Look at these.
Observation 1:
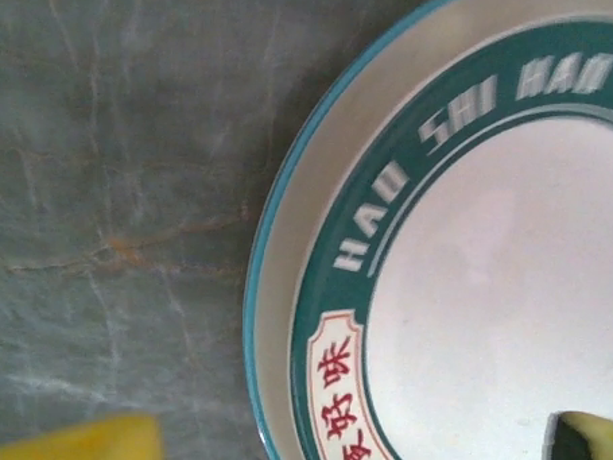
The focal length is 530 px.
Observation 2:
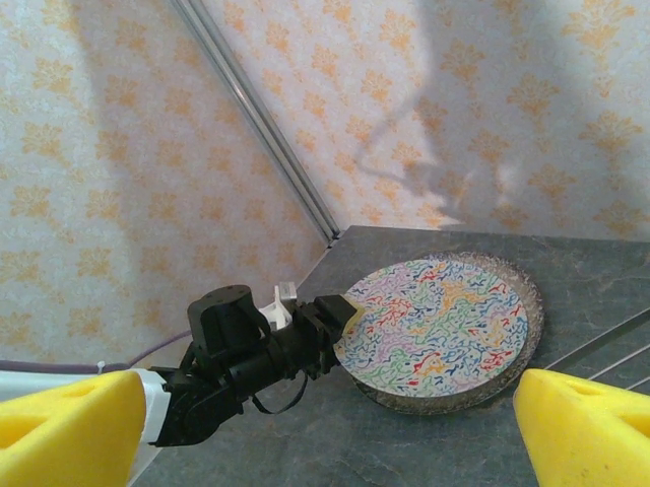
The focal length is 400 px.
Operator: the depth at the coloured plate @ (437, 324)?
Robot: 52.2 cm
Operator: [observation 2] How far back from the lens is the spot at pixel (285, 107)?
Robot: 75.3 cm
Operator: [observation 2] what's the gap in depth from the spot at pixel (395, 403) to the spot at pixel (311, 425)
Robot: 7.4 cm
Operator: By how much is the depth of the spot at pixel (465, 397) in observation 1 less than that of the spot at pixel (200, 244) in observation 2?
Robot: 57.2 cm
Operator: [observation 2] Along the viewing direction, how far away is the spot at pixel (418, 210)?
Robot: 72.6 cm
